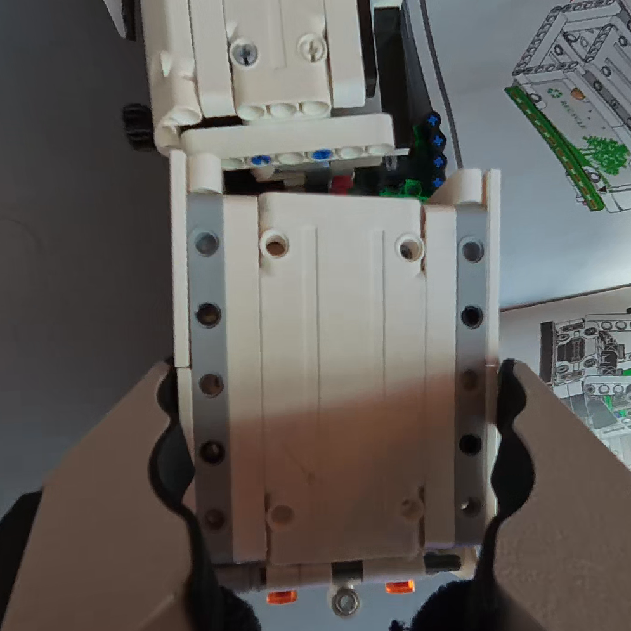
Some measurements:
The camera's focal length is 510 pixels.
Would you say the spot at column 289, row 457 lies more than 300 millimetres from where the camera is?
No
The spot at column 238, row 136: less than 200 millimetres from camera?
Yes
I'm trying to tell which is farther from the camera, the spot at column 434, row 115 or the spot at column 353, row 363.
The spot at column 434, row 115
Tell me the distance from the viewpoint to the spot at column 284, row 335. Spell it out.
One hundred twenty-two millimetres
